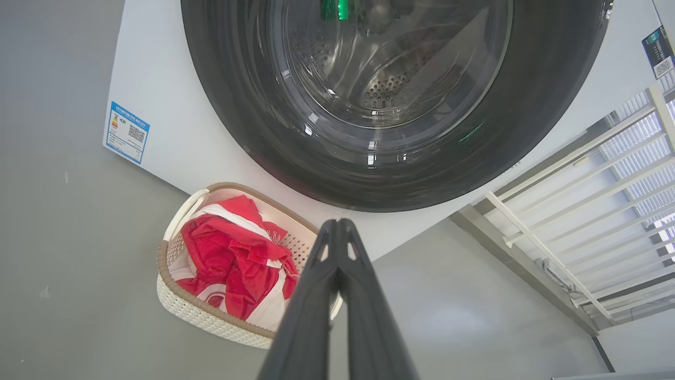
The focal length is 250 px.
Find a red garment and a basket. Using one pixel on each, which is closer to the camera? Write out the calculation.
Red garment: at (230, 252), depth ≈ 44.0 cm
Basket: at (183, 305), depth ≈ 35.5 cm
Compare the depths: 35.5 < 44.0
Closer: basket
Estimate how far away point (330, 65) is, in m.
0.381
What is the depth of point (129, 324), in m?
0.388
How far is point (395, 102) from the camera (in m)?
0.396
